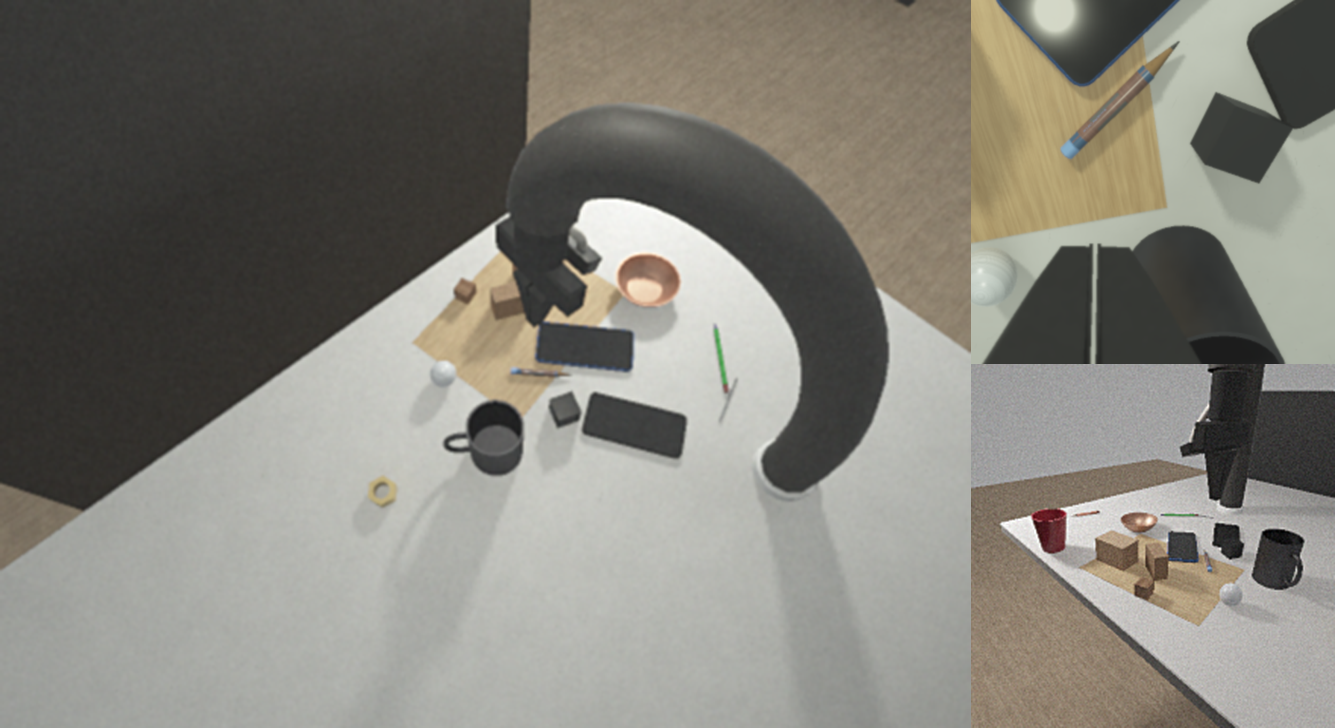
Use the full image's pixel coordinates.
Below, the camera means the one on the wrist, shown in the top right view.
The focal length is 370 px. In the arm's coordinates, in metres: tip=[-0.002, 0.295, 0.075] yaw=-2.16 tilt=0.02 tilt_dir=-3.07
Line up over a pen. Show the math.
Pen: at (1115, 104)
Where the gripper would land: (1095, 116)
Offset right in the image ≈ 0.012 m
Offset up in the image ≈ 0.009 m
Image right, in the arm's axes = (cos(yaw), sin(yaw)) = (cos(-2.16), sin(-2.16)) = (-0.556, -0.831)
Image up, in the arm's axes = (-sin(yaw), cos(yaw)) = (0.831, -0.556)
Move = offset right * image right + offset up * image up = 0.012 * (-0.556, -0.831) + 0.009 * (0.831, -0.556) = (0.001, -0.015) m
Target = tip + move = (-0.002, 0.295) + (0.001, -0.015) = (-0.001, 0.280) m
Distance to move = sqrt(0.001^2 + (-0.015)^2) = 0.015 m
Lined up before moving (within 0.02 m)? 0.015 < 0.02, so yes
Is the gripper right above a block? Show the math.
Block: at (1239, 138)
Where the gripper would land: (1095, 116)
Offset right in the image ≈ 0.084 m
Offset up in the image ≈ -0.003 m
Image right, in the arm's axes = (cos(yaw), sin(yaw)) = (cos(-2.16), sin(-2.16)) = (-0.556, -0.831)
Image up, in the arm's axes = (-sin(yaw), cos(yaw)) = (0.831, -0.556)
Move = offset right * image right + offset up * image up = 0.084 * (-0.556, -0.831) + (-0.003) * (0.831, -0.556) = (-0.049, -0.068) m
Target = tip + move = (-0.002, 0.295) + (-0.049, -0.068) = (-0.051, 0.227) m
Distance to move = sqrt((-0.049)^2 + (-0.068)^2) = 0.084 m
Lined up (within 0.02 m)? 0.084 >= 0.02, so no
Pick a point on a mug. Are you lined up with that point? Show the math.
Mug: at (1214, 311)
Where the gripper would land: (1095, 116)
Offset right in the image ≈ 0.067 m
Offset up in the image ≈ -0.086 m
Image right, in the arm's axes = (cos(yaw), sin(yaw)) = (cos(-2.16), sin(-2.16)) = (-0.556, -0.831)
Image up, in the arm's axes = (-sin(yaw), cos(yaw)) = (0.831, -0.556)
Move = offset right * image right + offset up * image up = 0.067 * (-0.556, -0.831) + (-0.086) * (0.831, -0.556) = (-0.109, -0.008) m
Target = tip + move = (-0.002, 0.295) + (-0.109, -0.008) = (-0.111, 0.287) m
Distance to move = sqrt((-0.109)^2 + (-0.008)^2) = 0.109 m
Lined up (within 0.02 m)? 0.109 >= 0.02, so no
